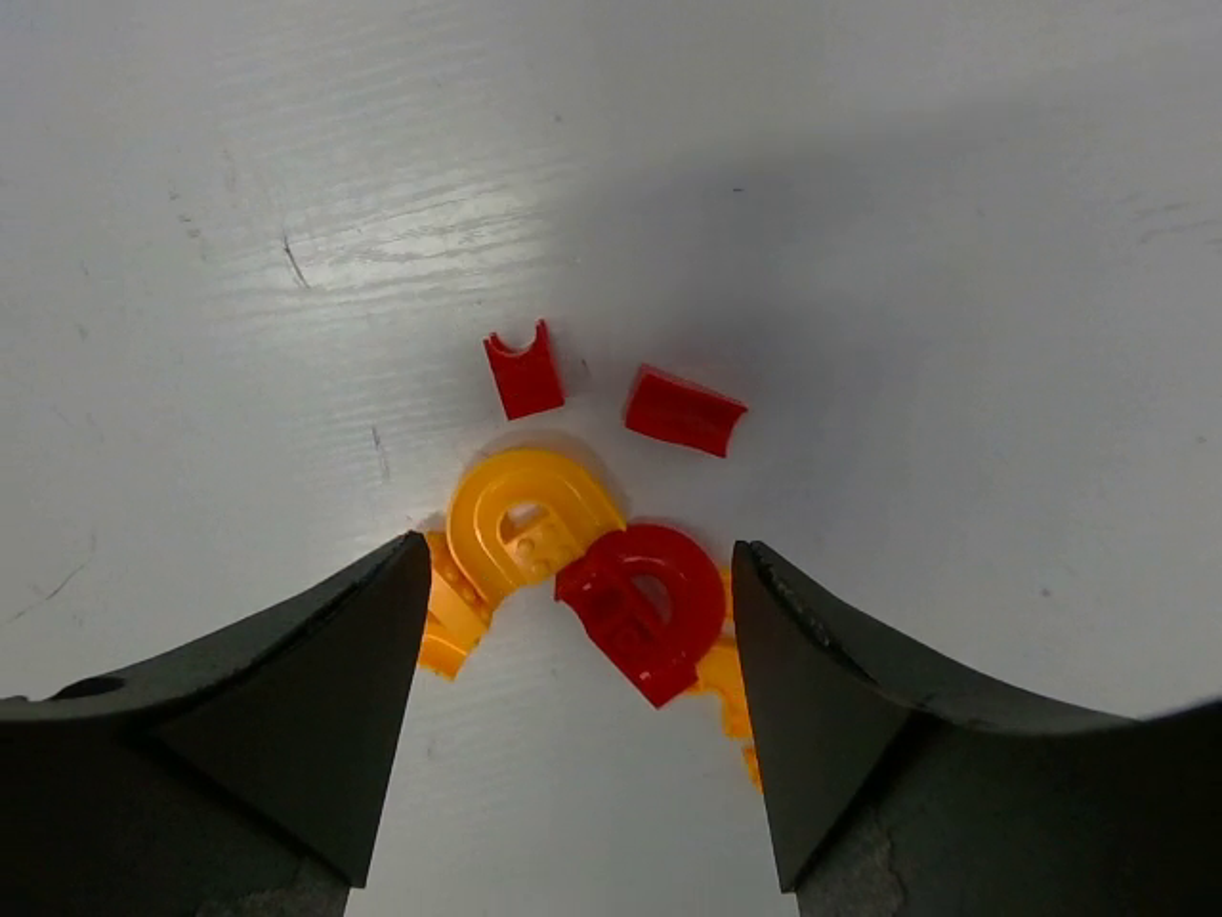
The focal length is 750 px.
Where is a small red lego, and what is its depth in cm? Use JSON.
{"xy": [527, 381], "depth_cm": 20.6}
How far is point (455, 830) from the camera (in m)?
0.255
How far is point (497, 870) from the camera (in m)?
0.260
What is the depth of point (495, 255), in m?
0.203
